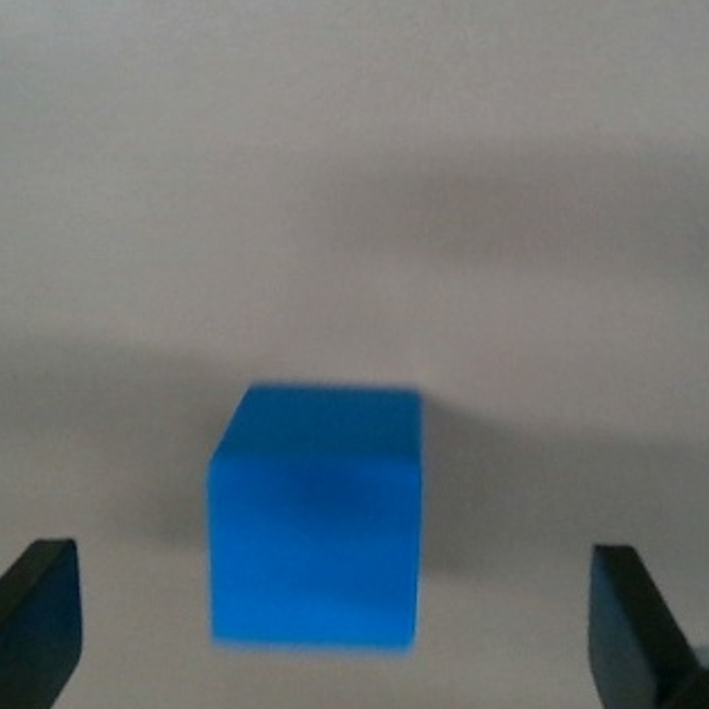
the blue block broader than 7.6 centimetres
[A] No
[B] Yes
A
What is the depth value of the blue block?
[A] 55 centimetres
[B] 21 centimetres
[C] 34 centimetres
B
